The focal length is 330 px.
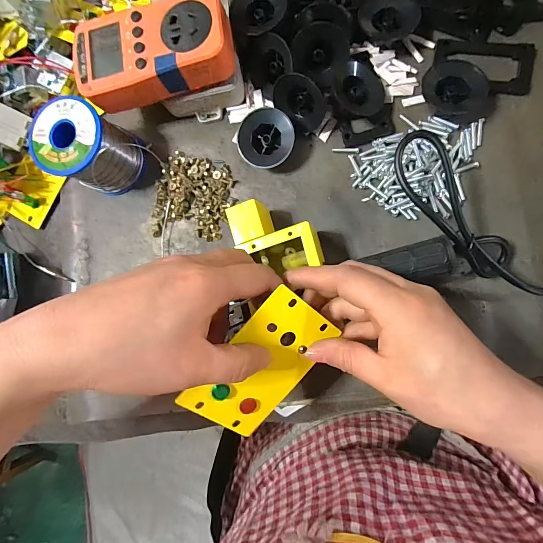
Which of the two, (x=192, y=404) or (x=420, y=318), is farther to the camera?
(x=192, y=404)

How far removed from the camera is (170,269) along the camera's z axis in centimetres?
17.1

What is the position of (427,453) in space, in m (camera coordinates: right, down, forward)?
(0.138, 0.159, 0.291)

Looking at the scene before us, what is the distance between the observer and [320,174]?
288 mm

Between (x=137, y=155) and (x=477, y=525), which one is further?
(x=137, y=155)

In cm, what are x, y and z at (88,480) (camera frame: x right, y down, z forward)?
(-59.2, 67.6, 112.5)

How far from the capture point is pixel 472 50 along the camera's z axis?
26.6 cm

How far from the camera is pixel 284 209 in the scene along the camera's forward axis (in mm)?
293

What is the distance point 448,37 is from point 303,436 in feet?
1.25

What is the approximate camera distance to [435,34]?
0.27 metres

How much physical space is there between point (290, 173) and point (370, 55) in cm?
12.2

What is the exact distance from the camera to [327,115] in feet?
0.93

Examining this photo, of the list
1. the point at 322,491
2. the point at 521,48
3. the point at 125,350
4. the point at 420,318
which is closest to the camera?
the point at 125,350

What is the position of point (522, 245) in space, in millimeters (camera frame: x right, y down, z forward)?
(198, -21, 251)

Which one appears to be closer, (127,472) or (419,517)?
(419,517)

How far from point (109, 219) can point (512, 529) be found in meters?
0.39

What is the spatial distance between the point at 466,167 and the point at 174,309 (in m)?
0.25

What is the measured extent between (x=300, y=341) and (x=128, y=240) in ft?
0.67

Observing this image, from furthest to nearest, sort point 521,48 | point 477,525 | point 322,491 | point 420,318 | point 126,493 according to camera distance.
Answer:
point 126,493
point 521,48
point 322,491
point 477,525
point 420,318

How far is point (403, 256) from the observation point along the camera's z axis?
232 mm

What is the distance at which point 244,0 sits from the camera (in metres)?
0.27

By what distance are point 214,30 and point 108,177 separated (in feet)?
0.50

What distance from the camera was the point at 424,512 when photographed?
0.662ft
